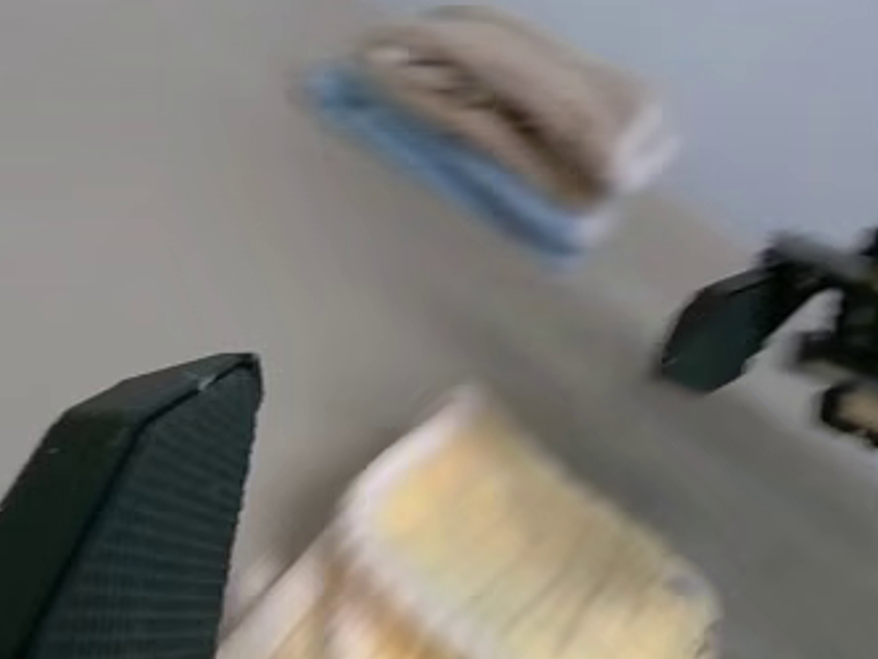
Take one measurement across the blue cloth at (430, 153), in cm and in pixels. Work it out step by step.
Physical size ≈ 15.3 cm
Endpoints: (307, 84), (589, 244)
Size in the image = sqrt((589 - 307)^2 + (244 - 84)^2) = 324 px
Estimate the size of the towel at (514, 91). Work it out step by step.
Physical size ≈ 13.7 cm
Endpoints: (400, 21), (653, 177)
Size in the image = sqrt((653 - 400)^2 + (177 - 21)^2) = 297 px
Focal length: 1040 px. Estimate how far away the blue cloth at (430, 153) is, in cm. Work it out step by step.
Depth = focal length * physical size / size in the image = 1040 * 15.3 / 324 = 49.1 cm
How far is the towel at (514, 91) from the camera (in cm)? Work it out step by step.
Depth = focal length * physical size / size in the image = 1040 * 13.7 / 297 = 48.0 cm
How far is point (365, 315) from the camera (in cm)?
36.8
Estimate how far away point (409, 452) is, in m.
0.284
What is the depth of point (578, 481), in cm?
35.4
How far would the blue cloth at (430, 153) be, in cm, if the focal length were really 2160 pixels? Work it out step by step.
Depth = focal length * physical size / size in the image = 2160 * 15.3 / 324 = 102.0 cm
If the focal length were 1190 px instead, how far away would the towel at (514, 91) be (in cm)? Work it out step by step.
Depth = focal length * physical size / size in the image = 1190 * 13.7 / 297 = 54.9 cm
